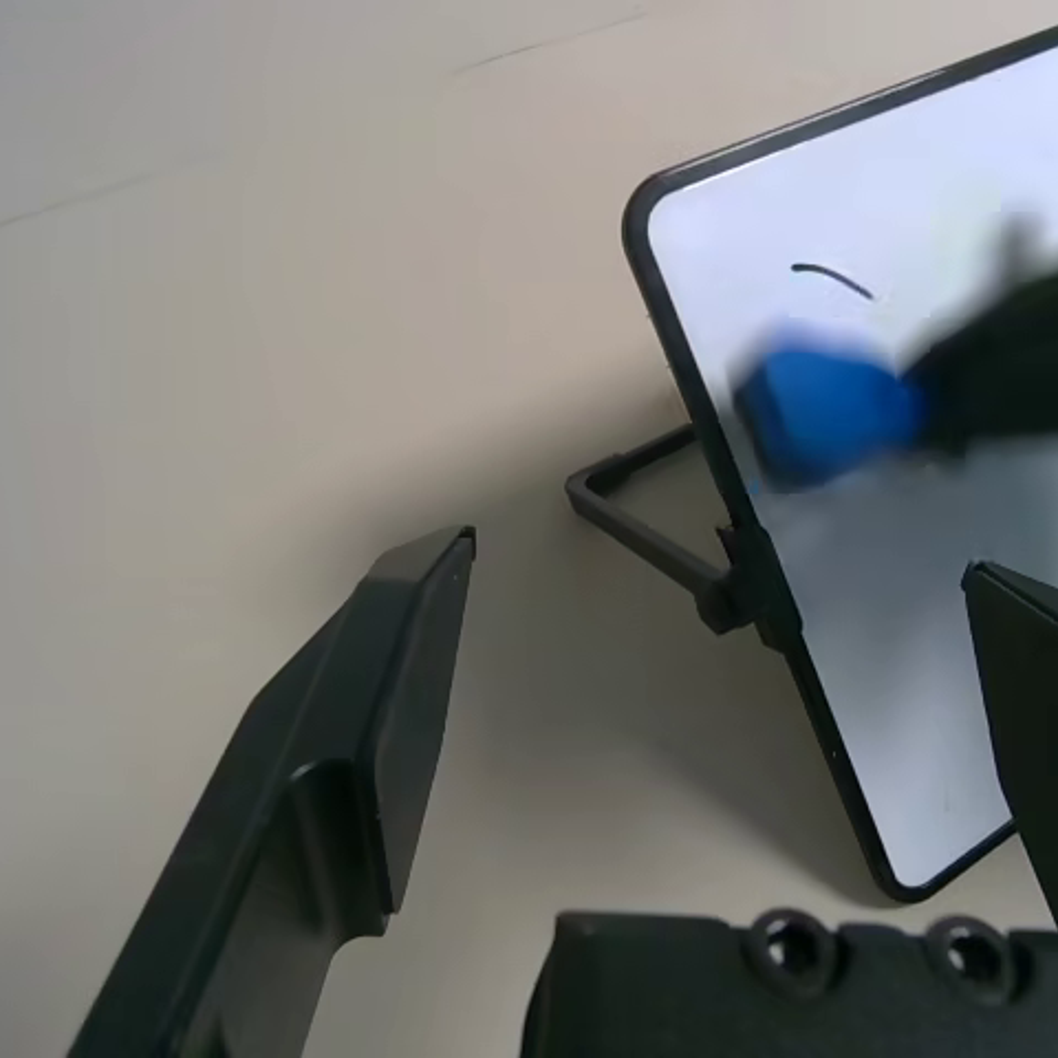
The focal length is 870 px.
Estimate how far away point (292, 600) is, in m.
0.296
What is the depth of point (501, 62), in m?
0.435
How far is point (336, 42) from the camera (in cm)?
44.2
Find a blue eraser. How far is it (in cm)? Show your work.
Pixel: (821, 408)
Edge pixels: (750, 432), (889, 371)
Apparent size = √((889 − 750)² + (432 − 371)²) = 152 px
Physical size ≈ 3.8 cm
Depth = focal length × physical size ÷ apparent size = 870 × 3.8 ÷ 152 = 21.8 cm
